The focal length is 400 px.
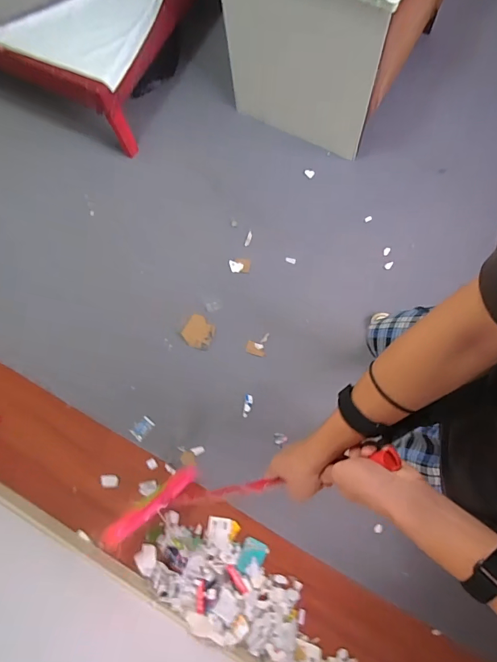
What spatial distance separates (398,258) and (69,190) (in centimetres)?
136.9

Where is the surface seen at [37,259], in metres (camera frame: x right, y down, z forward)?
(-0.789, -0.262, 1.522)

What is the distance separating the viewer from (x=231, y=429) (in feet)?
4.769

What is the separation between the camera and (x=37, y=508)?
1.433 meters

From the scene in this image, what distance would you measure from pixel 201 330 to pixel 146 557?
836 mm

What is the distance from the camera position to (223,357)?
1543mm

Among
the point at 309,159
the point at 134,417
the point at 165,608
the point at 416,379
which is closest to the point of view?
the point at 416,379

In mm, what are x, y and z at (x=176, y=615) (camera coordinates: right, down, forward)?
(-229, 909, 1229)

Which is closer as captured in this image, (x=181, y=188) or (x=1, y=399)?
(x=1, y=399)

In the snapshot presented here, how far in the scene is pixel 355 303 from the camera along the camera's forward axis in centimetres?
161.7

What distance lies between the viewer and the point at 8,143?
1.540 meters

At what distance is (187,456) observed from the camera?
56.95 inches

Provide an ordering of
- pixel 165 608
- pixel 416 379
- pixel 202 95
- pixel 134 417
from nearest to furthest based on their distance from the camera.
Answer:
pixel 416 379 → pixel 165 608 → pixel 134 417 → pixel 202 95

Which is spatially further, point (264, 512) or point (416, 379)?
point (264, 512)

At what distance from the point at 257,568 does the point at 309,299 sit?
39.66 inches

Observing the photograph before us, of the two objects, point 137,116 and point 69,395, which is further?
point 137,116

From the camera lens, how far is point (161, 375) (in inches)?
60.18

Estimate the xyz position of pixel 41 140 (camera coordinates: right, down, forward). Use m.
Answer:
(-0.835, -0.762, 1.660)

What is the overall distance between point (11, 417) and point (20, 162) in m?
0.973

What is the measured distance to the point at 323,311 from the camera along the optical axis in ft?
5.301

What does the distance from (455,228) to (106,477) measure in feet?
5.712

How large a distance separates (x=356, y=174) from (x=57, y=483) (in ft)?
5.776

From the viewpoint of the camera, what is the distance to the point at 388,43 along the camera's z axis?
1.889 m
